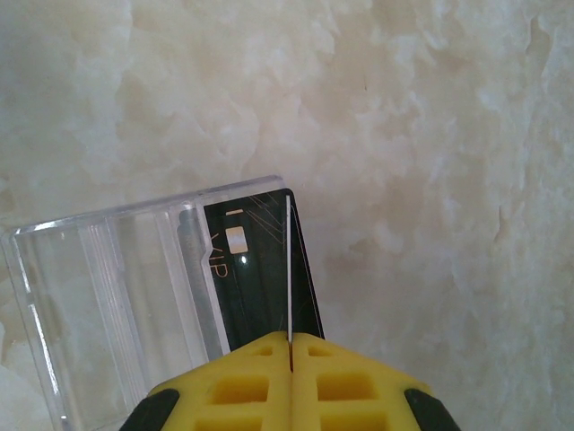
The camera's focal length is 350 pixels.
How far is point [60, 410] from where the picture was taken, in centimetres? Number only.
16.8
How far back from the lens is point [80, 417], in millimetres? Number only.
171
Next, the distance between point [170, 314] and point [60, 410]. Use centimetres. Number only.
6.6
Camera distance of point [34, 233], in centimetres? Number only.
16.4
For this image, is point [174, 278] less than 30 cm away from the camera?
yes
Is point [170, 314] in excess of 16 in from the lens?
no
